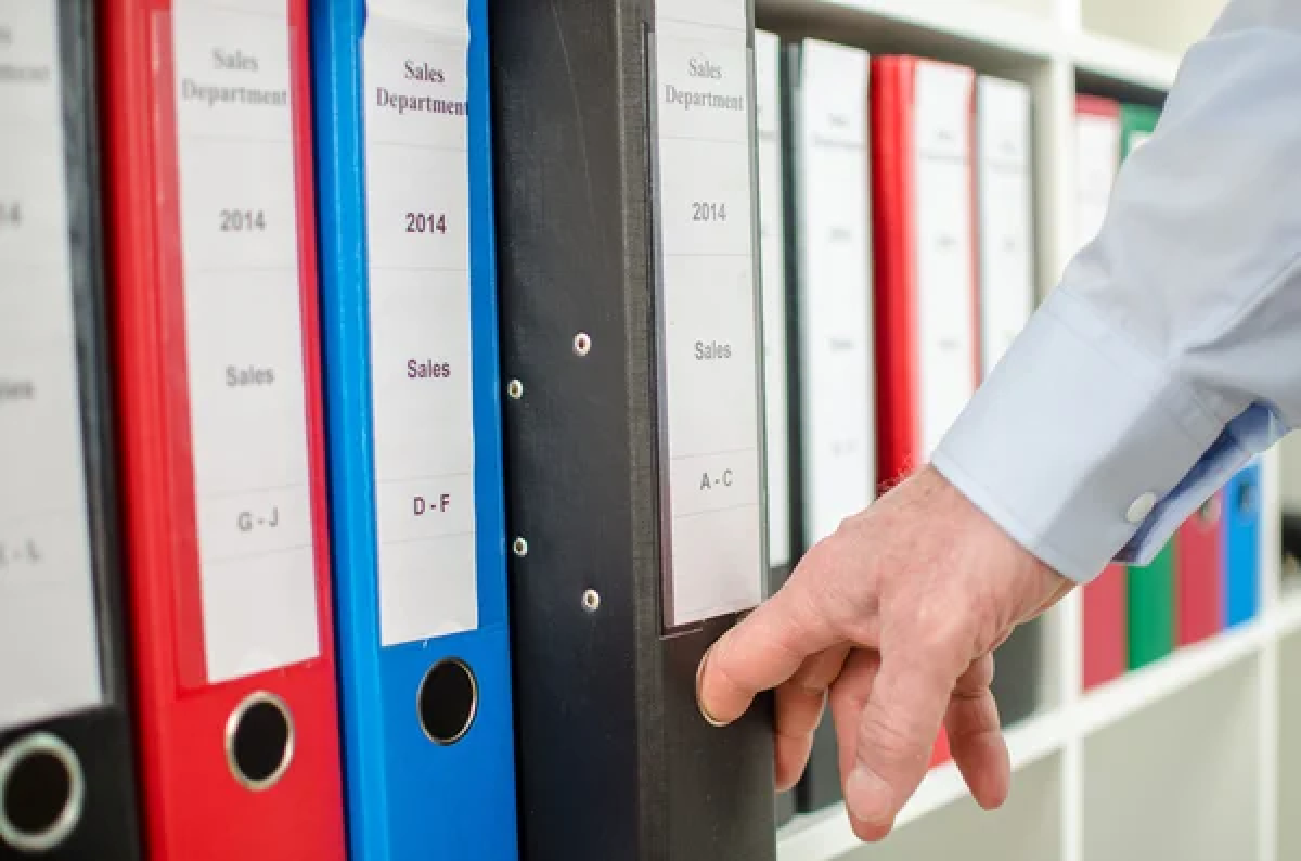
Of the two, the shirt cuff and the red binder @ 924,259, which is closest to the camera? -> The shirt cuff.
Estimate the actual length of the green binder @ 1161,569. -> 12.5 inches.
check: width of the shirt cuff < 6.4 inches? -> Yes.
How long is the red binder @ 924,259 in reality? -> 13.0 inches.
